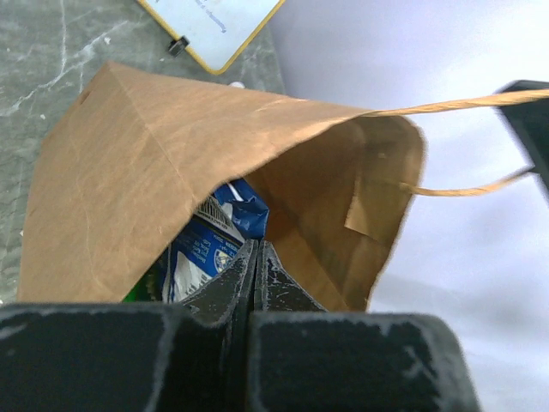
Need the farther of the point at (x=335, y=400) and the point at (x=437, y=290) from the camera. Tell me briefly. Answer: The point at (x=437, y=290), by depth.
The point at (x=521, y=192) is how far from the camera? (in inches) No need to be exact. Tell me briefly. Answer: About 19 inches.
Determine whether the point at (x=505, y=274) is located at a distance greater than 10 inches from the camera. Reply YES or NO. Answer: YES
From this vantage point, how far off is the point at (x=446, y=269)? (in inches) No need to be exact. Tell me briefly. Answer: Estimated at 23 inches.
